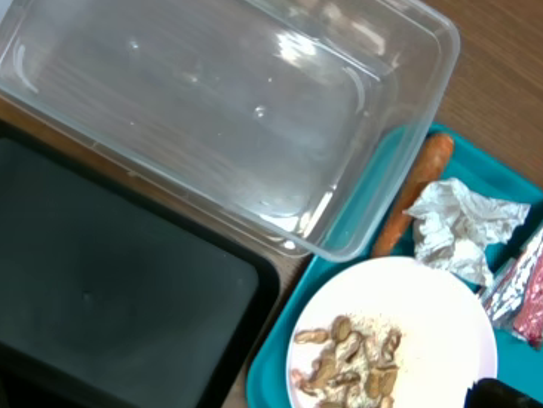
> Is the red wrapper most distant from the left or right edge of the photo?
left
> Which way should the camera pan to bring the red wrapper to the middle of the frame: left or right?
right
